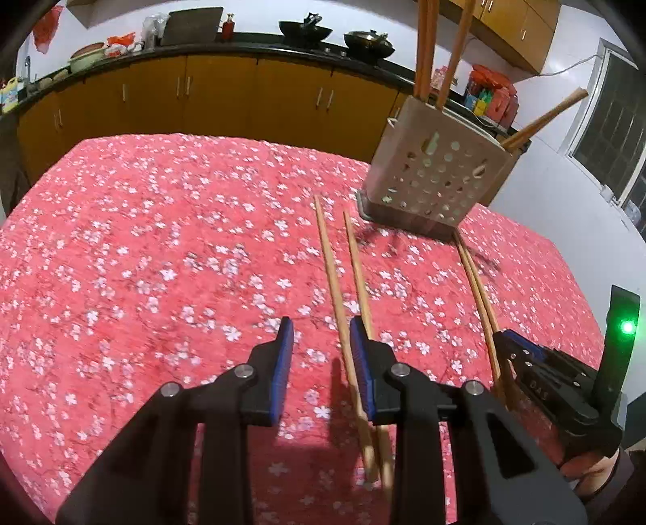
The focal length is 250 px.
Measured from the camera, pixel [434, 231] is 10.9 inches away.
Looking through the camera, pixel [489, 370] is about 6.9 inches away.
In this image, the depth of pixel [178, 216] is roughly 7.8 inches.
